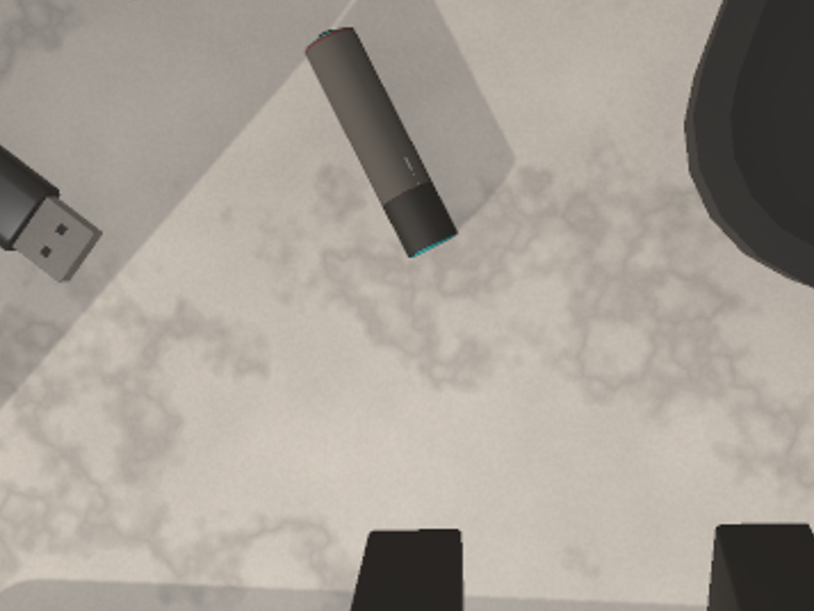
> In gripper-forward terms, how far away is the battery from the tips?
10.9 cm
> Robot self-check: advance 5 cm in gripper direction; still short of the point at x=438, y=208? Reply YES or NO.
YES
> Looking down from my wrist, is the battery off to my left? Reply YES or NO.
YES
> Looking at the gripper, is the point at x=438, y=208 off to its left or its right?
left
